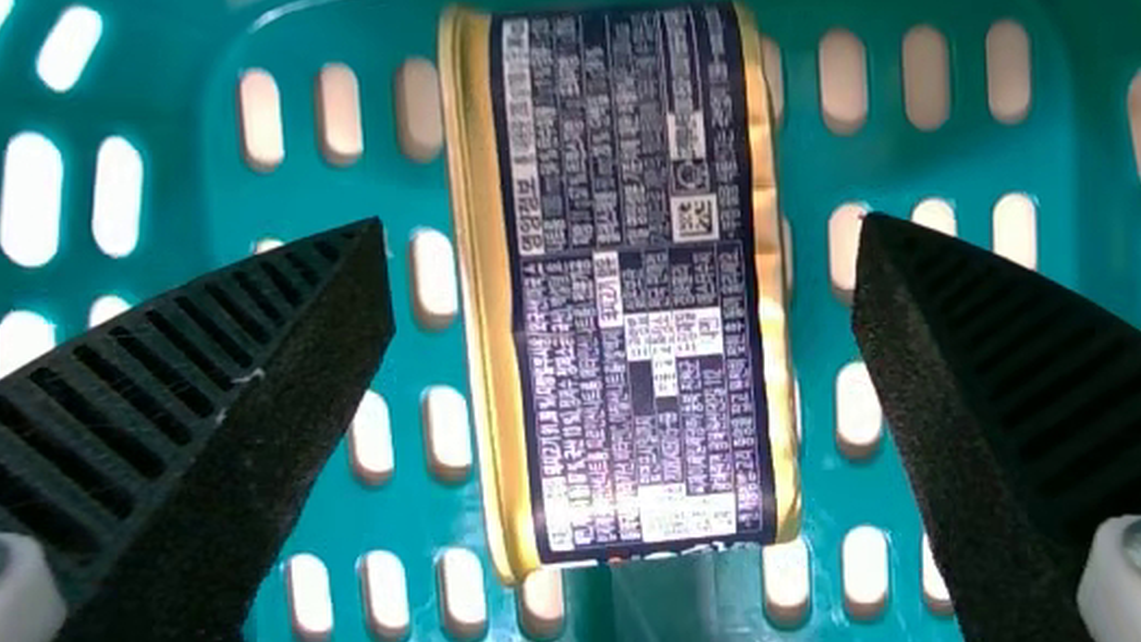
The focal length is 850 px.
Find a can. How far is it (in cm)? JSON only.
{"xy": [632, 301], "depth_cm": 14.1}
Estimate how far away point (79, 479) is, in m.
0.081
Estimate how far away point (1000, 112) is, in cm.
18.6
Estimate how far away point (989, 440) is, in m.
0.086
